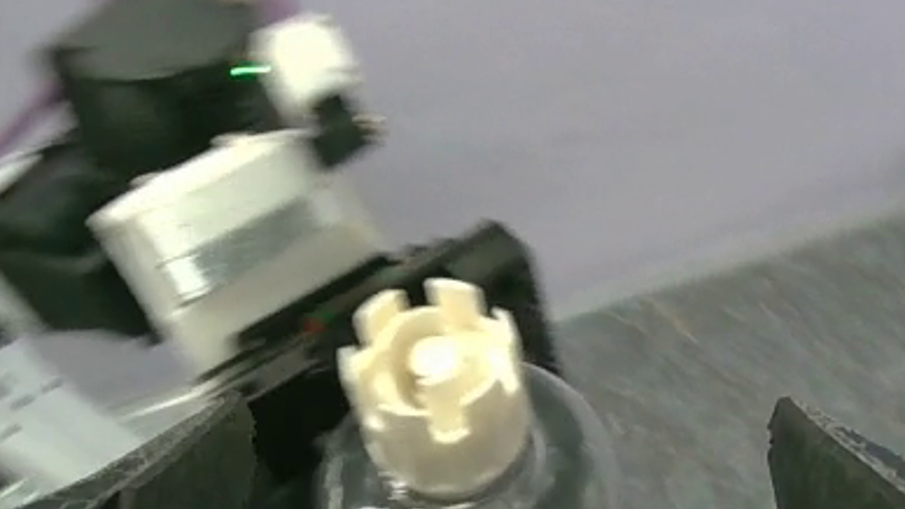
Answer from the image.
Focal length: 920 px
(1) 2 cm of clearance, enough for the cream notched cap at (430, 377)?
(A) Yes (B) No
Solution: B
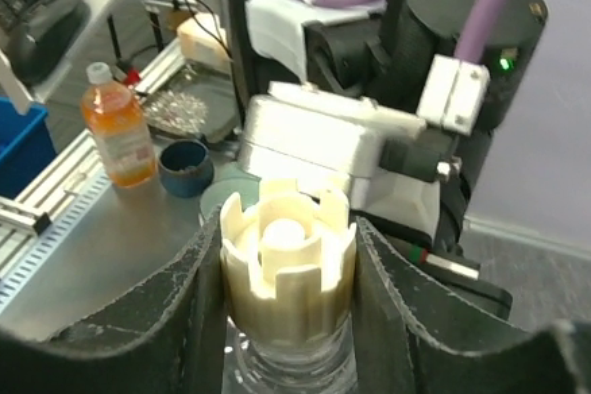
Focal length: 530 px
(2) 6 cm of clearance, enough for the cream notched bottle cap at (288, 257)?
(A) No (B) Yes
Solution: B
